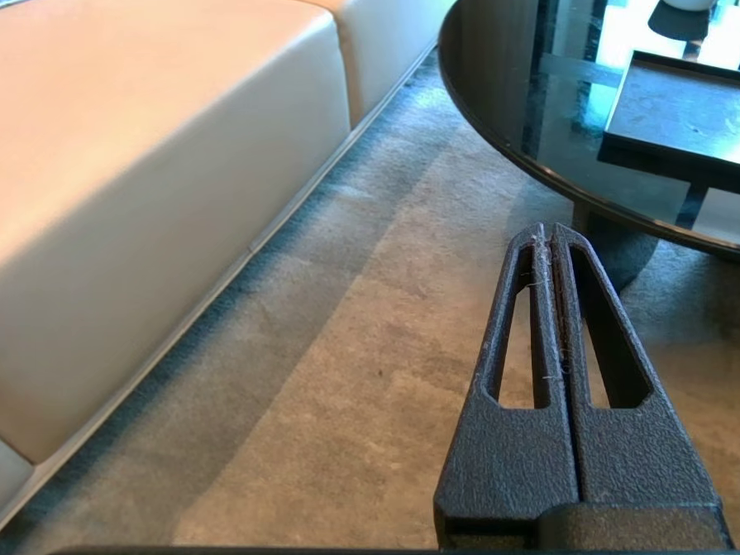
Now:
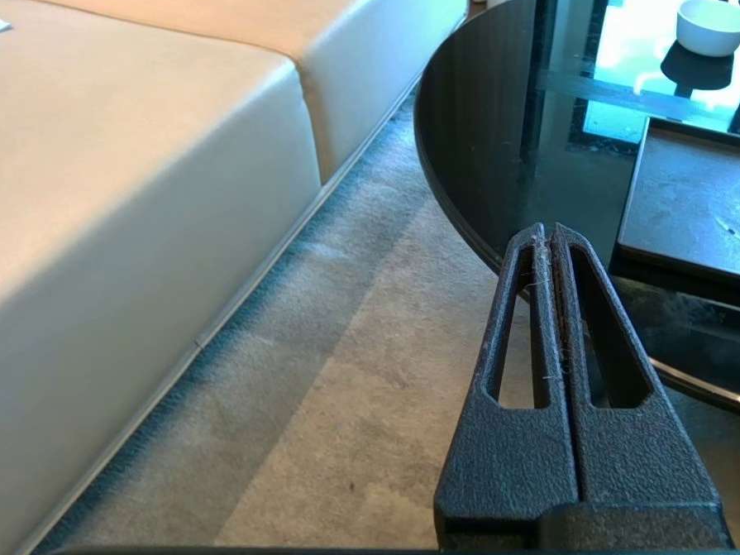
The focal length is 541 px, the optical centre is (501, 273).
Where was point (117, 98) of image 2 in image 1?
[191, 34]
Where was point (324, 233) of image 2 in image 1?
[350, 178]
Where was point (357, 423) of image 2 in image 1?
[383, 325]
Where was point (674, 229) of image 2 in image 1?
[649, 127]
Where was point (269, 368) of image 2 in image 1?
[305, 283]
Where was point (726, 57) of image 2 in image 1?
[702, 11]
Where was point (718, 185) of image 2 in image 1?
[687, 100]
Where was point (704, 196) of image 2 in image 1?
[675, 107]
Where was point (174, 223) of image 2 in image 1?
[241, 134]
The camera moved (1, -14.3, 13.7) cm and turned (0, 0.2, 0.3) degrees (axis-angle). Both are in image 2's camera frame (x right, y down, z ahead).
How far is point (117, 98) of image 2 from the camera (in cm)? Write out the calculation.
In image 1: (191, 34)
Lens distortion: small
Corrected for the turn = (191, 34) rotated by (0, -0.2, -0.3) degrees = (187, 35)
Shift in x = 187 - 117 = 70 px
Pixels from centre = 187 - 501 = -314 px
Depth = (focal length * move right - pixels from centre * move ahead) / shift = (541 * 1 - (-314) * 13.7) / 70 = (541 - (-4301.8)) / 70 = 4842.8 / 70 = 69.2 cm
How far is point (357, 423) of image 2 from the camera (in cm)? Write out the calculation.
In image 1: (383, 325)
Lens distortion: small
Corrected for the turn = (383, 325) rotated by (0, -0.2, -0.3) degrees = (381, 326)
Shift in y = 326 - 423 = -97 px
Pixels from centre = 326 - 273 = 53 px
Depth = (focal length * move down - pixels from centre * move ahead) / shift = (541 * (-14.3) - 53 * 13.7) / (-97) = (-7736.3 - 726.1) / (-97) = -8462.4 / (-97) = 87.2 cm
